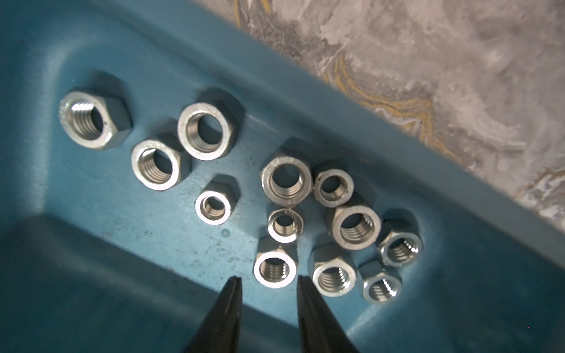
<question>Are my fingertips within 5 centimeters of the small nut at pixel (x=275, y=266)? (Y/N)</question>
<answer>Y.</answer>
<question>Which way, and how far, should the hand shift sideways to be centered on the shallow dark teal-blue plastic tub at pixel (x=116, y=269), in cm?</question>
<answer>For the shallow dark teal-blue plastic tub at pixel (x=116, y=269): 9.5 centimeters left.</answer>
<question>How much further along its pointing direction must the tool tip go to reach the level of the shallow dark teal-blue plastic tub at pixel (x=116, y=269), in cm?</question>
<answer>Still 2.0 centimeters.</answer>
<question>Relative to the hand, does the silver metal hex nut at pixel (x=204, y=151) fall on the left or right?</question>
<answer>Left, no doubt.</answer>
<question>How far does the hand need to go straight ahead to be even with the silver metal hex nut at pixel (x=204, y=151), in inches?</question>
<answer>Roughly 1.0 inches.</answer>
